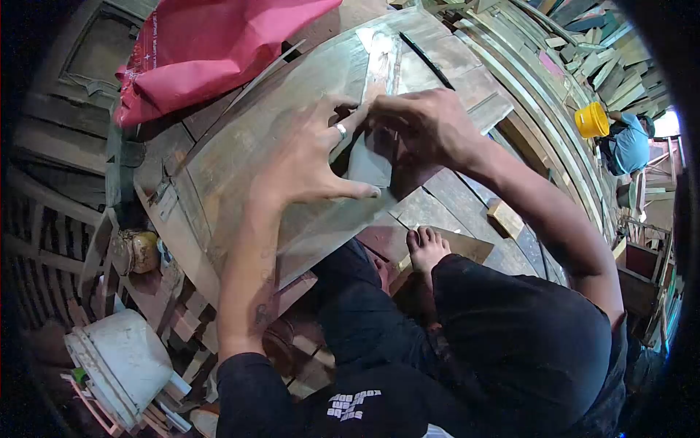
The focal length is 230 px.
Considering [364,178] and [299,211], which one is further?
[299,211]

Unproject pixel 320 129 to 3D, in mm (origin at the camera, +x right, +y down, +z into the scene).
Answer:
(-29, -104, 233)

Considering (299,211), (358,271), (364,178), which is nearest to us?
(364,178)

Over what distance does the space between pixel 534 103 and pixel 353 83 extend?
1194 millimetres

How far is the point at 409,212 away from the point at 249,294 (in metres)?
0.85

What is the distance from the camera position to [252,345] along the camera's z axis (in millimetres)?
267

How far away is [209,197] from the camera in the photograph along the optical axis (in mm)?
299

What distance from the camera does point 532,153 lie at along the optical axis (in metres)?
0.80

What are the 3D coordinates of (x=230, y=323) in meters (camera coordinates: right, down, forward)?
(-0.161, 0.136, 0.258)

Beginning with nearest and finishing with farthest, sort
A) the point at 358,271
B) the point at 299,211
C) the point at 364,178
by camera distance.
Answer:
the point at 364,178 < the point at 299,211 < the point at 358,271

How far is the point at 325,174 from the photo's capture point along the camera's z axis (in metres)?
0.24

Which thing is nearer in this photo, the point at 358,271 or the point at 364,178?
the point at 364,178

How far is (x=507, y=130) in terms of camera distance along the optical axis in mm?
834

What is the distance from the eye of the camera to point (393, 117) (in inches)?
8.37

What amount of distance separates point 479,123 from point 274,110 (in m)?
0.31

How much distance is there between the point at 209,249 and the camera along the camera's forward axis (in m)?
0.31

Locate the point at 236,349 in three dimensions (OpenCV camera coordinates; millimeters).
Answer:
(-162, 183, 262)

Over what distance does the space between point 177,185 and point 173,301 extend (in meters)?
0.30

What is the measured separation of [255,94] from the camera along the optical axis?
0.940ft

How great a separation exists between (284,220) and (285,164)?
0.09 meters

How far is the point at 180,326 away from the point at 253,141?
1.799 feet

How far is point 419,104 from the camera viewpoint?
19.1 centimetres
